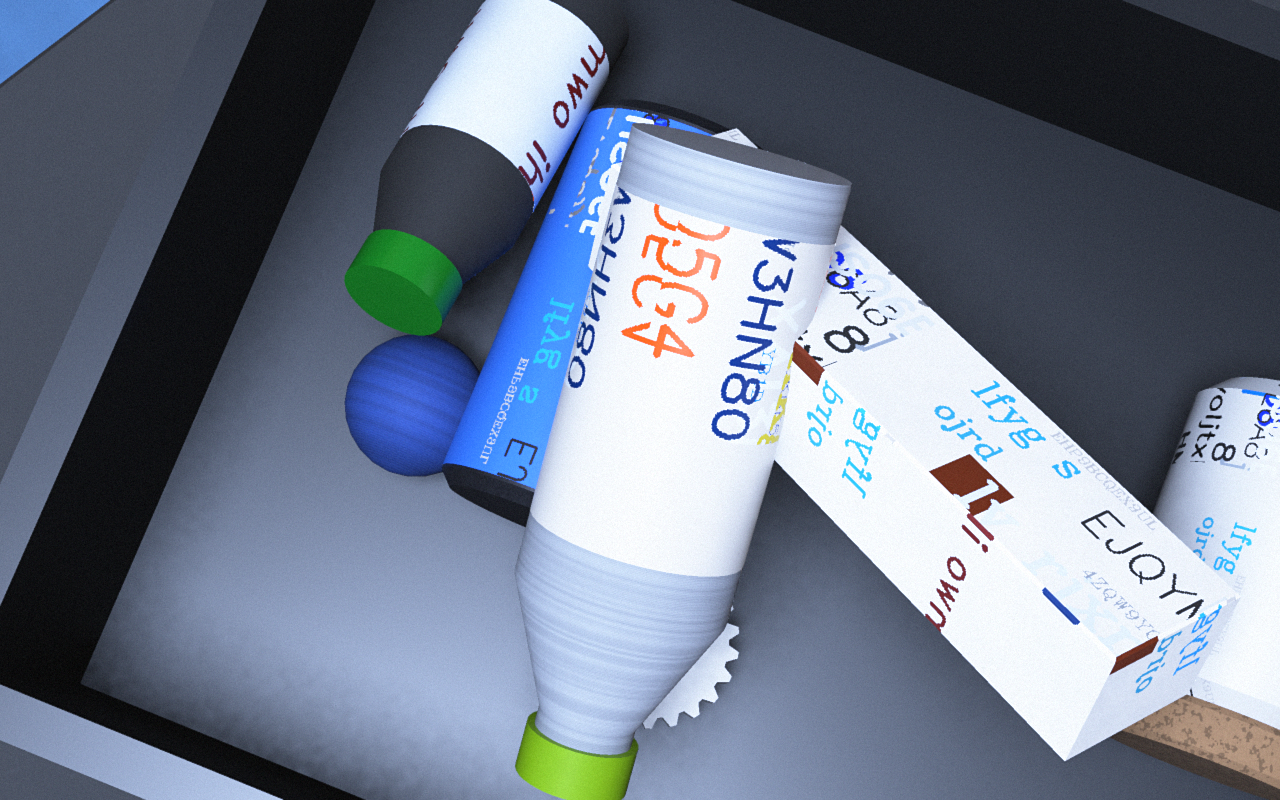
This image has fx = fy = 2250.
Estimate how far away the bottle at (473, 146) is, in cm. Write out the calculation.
Real span ≈ 4.2 cm
Edge pixels: (415, 113), (545, 188)
Apparent span = √((545 − 415)² + (188 − 113)²) = 150 px
Depth = focal length × real span / apparent span = 2250 × 4.2 / 150 = 63.0 cm
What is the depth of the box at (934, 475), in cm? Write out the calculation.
Real span ≈ 12.3 cm
Edge pixels: (794, 345), (1175, 700)
Apparent span = √((1175 − 794)² + (700 − 345)²) = 521 px
Depth = focal length × real span / apparent span = 2250 × 12.3 / 521 = 53.1 cm
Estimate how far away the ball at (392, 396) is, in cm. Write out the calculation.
Real span ≈ 3.6 cm
Edge pixels: (349, 380), (459, 422)
Apparent span = √((459 − 349)² + (422 − 380)²) = 118 px
Depth = focal length × real span / apparent span = 2250 × 3.6 / 118 = 68.6 cm
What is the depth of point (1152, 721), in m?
0.624
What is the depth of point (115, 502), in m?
0.643
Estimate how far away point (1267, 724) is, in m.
0.618
